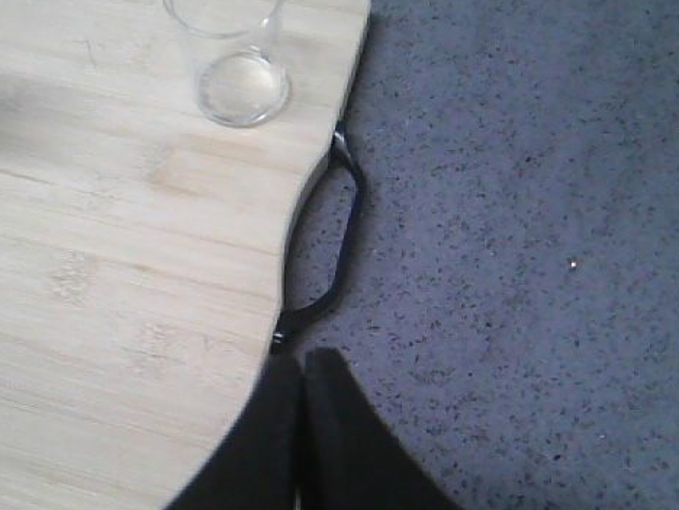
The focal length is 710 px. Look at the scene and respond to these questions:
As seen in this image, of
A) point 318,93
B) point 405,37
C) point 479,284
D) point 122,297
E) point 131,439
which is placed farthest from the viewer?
point 405,37

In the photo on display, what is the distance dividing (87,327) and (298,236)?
0.312ft

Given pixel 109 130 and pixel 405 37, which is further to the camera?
pixel 405 37

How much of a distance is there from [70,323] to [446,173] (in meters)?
0.175

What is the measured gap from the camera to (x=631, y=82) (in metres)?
0.360

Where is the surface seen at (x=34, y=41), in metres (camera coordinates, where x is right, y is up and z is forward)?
(-0.148, 0.104, 0.336)

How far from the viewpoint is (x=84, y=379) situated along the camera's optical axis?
261 millimetres

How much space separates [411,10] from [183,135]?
0.149 meters

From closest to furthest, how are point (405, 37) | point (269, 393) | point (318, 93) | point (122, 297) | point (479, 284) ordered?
point (269, 393), point (122, 297), point (479, 284), point (318, 93), point (405, 37)

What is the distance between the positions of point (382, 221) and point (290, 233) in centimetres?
4.4

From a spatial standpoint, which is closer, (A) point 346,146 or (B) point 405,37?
(A) point 346,146

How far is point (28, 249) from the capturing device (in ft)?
0.934

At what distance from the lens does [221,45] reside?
0.916 ft

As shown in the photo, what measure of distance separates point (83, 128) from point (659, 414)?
266mm

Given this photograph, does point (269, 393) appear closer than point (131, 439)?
Yes

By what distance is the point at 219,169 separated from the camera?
12.01 inches

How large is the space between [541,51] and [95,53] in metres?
0.225

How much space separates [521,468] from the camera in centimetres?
27.1

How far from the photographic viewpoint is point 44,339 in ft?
0.877

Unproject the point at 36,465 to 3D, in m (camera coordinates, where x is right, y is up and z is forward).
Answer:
(-0.104, -0.072, 0.246)

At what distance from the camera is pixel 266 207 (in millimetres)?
297

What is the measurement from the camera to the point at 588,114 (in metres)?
0.349

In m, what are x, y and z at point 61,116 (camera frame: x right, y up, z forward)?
(-0.126, 0.062, 0.316)
